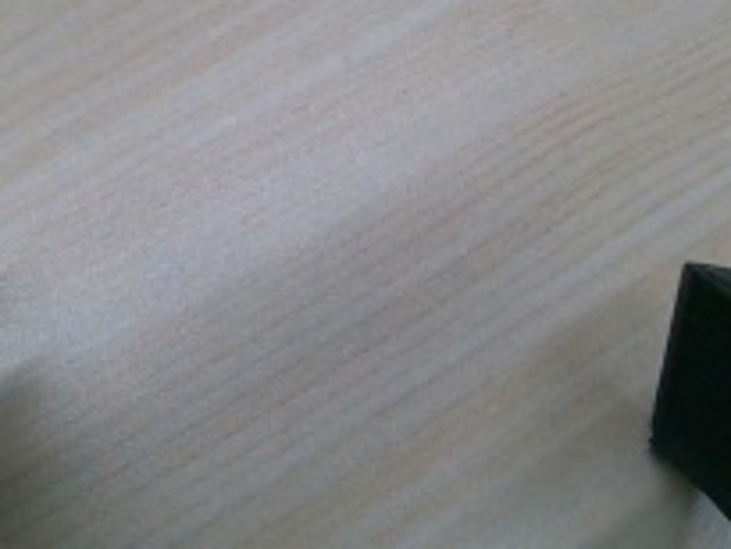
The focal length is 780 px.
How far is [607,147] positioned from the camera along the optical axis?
128 mm

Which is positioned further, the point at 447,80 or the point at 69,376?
the point at 447,80

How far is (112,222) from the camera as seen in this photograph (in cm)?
11.2

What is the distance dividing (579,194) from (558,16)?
36mm

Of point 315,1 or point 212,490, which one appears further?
point 315,1

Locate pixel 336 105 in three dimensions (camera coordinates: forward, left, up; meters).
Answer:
(0.126, 0.005, 0.027)

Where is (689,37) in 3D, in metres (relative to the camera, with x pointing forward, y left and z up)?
(0.140, -0.054, 0.040)

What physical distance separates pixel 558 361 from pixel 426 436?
2.2 cm

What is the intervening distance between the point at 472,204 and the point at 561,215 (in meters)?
0.01

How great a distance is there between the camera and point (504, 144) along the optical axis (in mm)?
126

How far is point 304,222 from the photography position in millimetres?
116

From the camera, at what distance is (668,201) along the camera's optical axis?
0.12m

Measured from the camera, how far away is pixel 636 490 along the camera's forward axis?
10.6 cm

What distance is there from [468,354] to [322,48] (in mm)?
57

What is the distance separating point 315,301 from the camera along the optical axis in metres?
0.11

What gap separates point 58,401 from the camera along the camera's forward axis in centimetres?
10.0

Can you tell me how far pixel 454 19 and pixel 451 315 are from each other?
0.181 feet

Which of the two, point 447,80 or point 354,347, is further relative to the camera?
point 447,80

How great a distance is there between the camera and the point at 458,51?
133mm

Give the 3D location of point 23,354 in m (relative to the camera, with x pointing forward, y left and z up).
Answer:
(0.101, 0.047, -0.011)

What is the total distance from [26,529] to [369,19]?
0.10 meters
